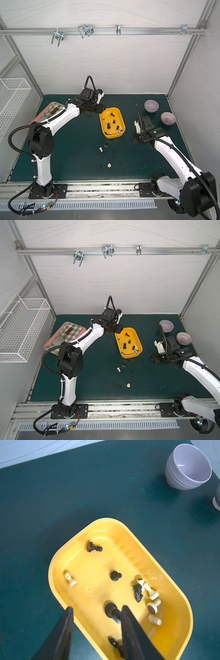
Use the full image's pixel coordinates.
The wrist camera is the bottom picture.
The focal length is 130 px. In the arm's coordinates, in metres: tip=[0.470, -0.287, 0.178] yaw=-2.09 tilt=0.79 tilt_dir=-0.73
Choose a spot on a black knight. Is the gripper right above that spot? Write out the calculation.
Black knight: at (137, 592)
Going straight down, the gripper lands at: (80, 598)
Offset right in the picture ≈ 0.116 m
Offset up in the picture ≈ 0.007 m
Picture right, in the arm's axes = (cos(yaw), sin(yaw)) = (cos(-2.09), sin(-2.09)) = (-0.496, -0.868)
Picture up, in the arm's axes = (-sin(yaw), cos(yaw)) = (0.868, -0.496)
Move = offset right × picture right + offset up × picture up = 0.116 × (-0.496, -0.868) + 0.007 × (0.868, -0.496) = (-0.051, -0.104) m
Target = tip + move = (0.470, -0.287) + (-0.051, -0.104) = (0.419, -0.391) m
Length of the move = √((-0.051)² + (-0.104)²) = 0.116 m
Lined up (within 0.02 m)? 0.116 ≥ 0.02, so no
